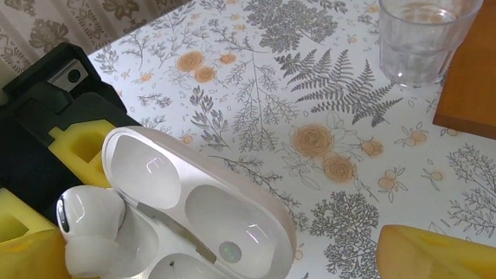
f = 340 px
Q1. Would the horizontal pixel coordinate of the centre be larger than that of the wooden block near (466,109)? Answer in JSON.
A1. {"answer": "no"}

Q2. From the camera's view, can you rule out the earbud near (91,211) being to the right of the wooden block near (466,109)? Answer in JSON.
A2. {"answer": "yes"}

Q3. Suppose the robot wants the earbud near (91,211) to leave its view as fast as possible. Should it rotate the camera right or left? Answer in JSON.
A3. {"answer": "right"}

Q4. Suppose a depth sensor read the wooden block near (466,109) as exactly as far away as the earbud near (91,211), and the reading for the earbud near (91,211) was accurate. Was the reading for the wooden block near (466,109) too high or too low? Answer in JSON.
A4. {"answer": "too low"}

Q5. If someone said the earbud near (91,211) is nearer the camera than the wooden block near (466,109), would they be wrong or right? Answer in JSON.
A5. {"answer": "right"}

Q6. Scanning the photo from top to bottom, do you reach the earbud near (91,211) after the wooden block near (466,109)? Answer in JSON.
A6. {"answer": "yes"}

